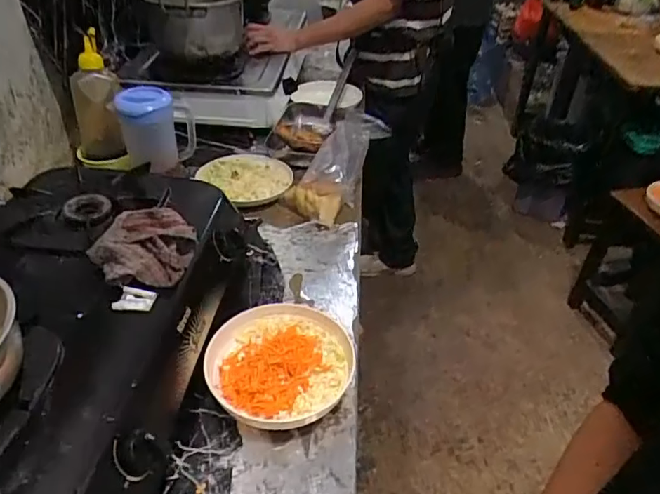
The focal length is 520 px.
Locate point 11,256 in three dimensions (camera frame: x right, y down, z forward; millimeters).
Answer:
(-437, 13, 717)

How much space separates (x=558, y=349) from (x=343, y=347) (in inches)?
48.89

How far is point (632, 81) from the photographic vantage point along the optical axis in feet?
5.745

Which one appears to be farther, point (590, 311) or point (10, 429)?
point (590, 311)

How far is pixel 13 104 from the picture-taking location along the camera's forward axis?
2.828 ft

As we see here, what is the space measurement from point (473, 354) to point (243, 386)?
119.5 centimetres

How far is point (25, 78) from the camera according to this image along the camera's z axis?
901 millimetres

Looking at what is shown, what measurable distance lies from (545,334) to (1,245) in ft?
5.173

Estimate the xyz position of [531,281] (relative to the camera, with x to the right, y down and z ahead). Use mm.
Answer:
(732, 126, 1896)

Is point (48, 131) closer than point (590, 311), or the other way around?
point (48, 131)

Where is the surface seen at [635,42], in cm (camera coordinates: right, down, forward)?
(105.1, -70.4, 179.7)

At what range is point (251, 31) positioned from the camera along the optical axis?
124.2cm

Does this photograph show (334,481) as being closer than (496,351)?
Yes

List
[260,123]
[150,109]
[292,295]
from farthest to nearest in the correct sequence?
[260,123]
[150,109]
[292,295]

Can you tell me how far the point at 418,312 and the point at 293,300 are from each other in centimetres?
102.4

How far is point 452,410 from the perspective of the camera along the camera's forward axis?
153.0 centimetres

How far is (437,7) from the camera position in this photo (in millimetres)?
1302

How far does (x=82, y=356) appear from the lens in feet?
1.913

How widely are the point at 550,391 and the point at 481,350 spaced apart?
0.233m

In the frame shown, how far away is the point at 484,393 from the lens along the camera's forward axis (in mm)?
1576

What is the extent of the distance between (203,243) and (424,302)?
1.191m

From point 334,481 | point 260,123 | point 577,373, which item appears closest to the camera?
point 334,481

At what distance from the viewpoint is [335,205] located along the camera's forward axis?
3.103 ft
